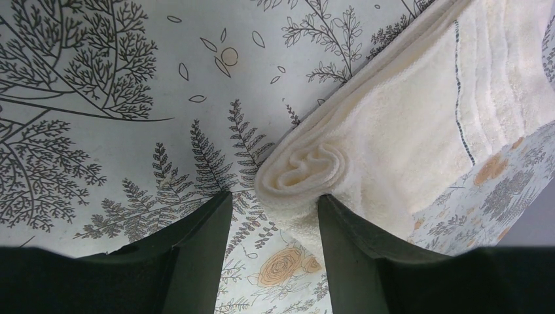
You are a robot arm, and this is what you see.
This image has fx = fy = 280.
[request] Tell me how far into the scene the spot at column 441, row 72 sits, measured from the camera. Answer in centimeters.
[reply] Maybe 16.8 centimeters.
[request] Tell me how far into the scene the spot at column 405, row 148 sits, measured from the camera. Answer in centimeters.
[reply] Maybe 18.8 centimeters.
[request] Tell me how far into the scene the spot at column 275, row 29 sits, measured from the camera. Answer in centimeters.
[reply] Maybe 11.8 centimeters.
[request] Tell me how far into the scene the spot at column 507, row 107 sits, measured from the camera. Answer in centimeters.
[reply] Maybe 21.5 centimeters.
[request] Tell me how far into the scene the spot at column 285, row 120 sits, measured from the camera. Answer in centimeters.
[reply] Maybe 14.4 centimeters.
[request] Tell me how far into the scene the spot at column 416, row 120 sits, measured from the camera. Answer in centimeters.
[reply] Maybe 18.0 centimeters.
